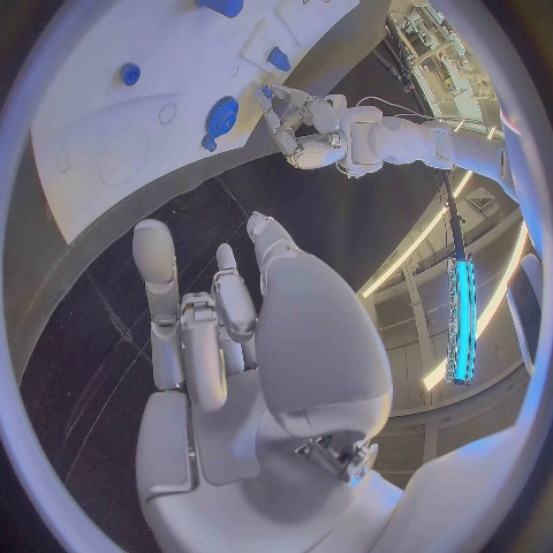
Which is the closer of the two, the spot at pixel (217, 128) or the spot at pixel (350, 266)? Use a full sentence.
Out of the spot at pixel (217, 128) and the spot at pixel (350, 266), closest to the camera is the spot at pixel (217, 128).
In the actual world, the spot at pixel (202, 129) is how far from the spot at pixel (217, 128)? Use a full sentence.
The spot at pixel (202, 129) and the spot at pixel (217, 128) are 2.4 centimetres apart.
Which sits in front relative to the camera, the spot at pixel (364, 227) or the spot at pixel (181, 244)? Use a full sentence.
In the depth comparison of the spot at pixel (364, 227) and the spot at pixel (181, 244), the closer one is the spot at pixel (181, 244).
Find out if the spot at pixel (255, 167) is farther than 50 centimetres from the camera
True or false?
True.
How far away does the spot at pixel (202, 129) sit from the point where this was shot? Use a full sentence.
The distance between the lens and the spot at pixel (202, 129) is 18.9 centimetres.
The spot at pixel (281, 209) is how far from the camera? Use a full sentence.
The distance between the lens and the spot at pixel (281, 209) is 96.6 centimetres.
Please estimate how far the spot at pixel (364, 227) lies from the spot at pixel (350, 266). Reply in plain English.
Straight-line distance, the spot at pixel (364, 227) to the spot at pixel (350, 266): 29.1 centimetres.
Give an estimate of the distance between the spot at pixel (281, 209) and the spot at pixel (181, 244). Use a full sentence.
The estimated distance from the spot at pixel (181, 244) to the spot at pixel (281, 209) is 62.3 centimetres.
